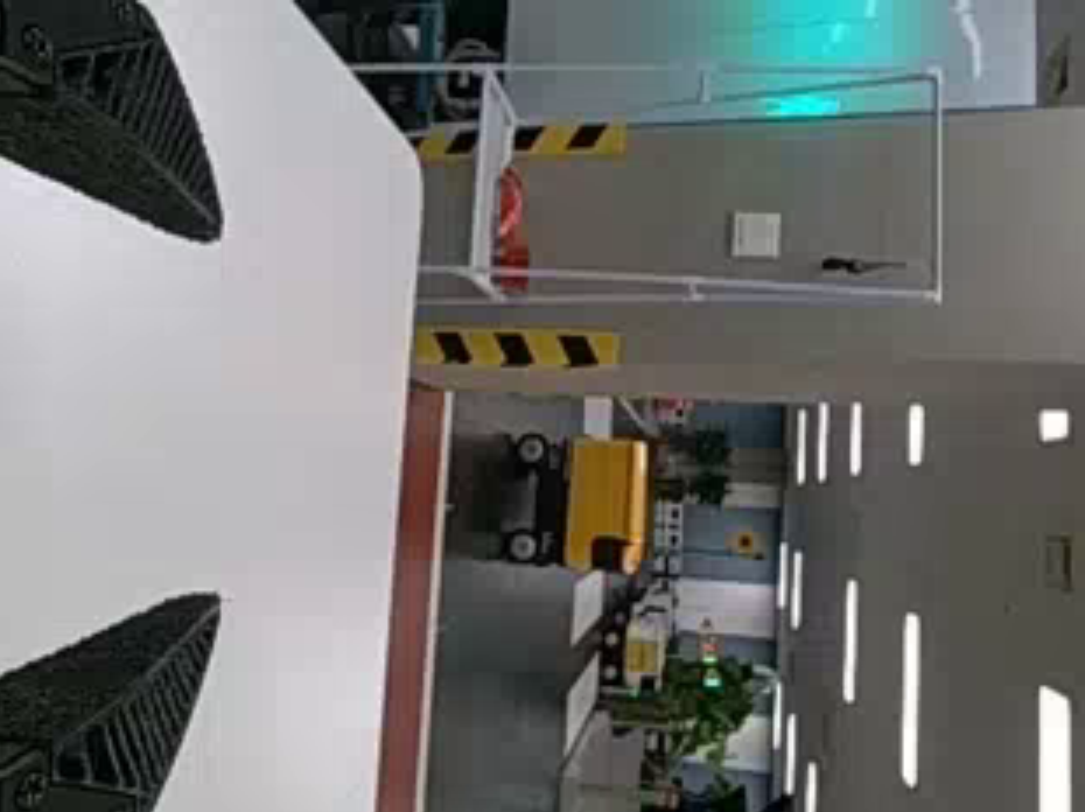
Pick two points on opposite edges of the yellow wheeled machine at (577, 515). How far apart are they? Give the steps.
True size ~ 69.3 cm
Edge pixels: (574, 565), (583, 439)
Size in pixels = sqrt((583 - 574)**2 + (565 - 439)**2) = 126 px
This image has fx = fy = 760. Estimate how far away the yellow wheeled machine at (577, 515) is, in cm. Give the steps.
Depth = focal length * true size / size in pixels = 760 * 69.3 / 126 = 418.0 cm
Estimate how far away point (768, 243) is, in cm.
207.7
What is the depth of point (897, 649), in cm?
633.1
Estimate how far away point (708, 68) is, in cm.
196.7
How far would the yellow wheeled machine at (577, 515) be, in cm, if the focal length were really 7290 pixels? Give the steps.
Depth = focal length * true size / size in pixels = 7290 * 69.3 / 126 = 4009.5 cm
